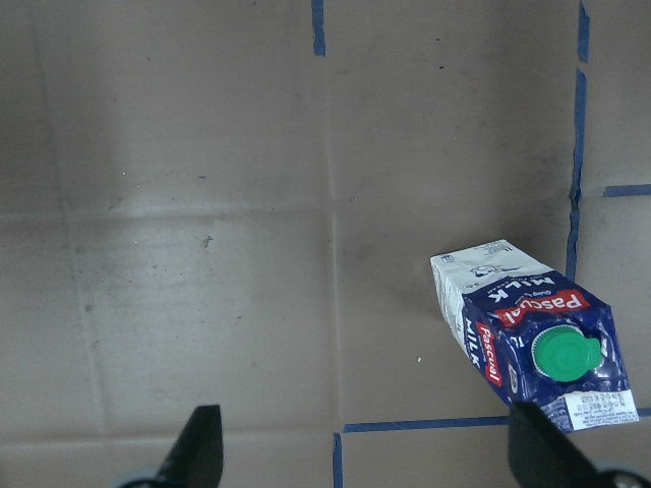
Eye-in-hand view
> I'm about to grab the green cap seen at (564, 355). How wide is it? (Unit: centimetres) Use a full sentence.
The estimated width of the green cap seen at (564, 355) is 3.8 centimetres.
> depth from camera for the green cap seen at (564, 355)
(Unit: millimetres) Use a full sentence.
The distance between the lens and the green cap seen at (564, 355) is 277 millimetres.
